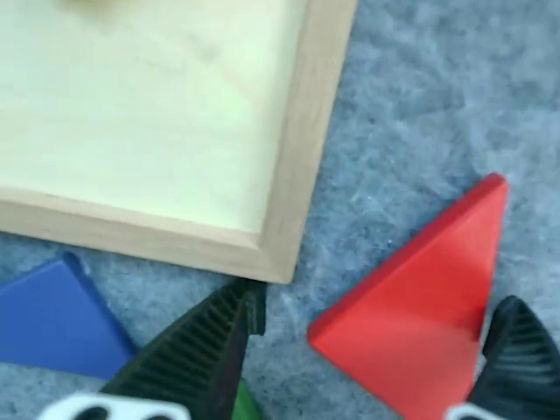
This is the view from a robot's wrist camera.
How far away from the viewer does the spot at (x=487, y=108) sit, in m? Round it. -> 0.09 m
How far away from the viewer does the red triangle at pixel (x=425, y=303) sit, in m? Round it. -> 0.10 m
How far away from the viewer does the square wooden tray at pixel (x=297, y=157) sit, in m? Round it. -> 0.09 m
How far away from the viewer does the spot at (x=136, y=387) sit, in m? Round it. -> 0.08 m
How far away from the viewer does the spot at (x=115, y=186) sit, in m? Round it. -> 0.10 m
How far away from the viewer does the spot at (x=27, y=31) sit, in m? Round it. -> 0.09 m
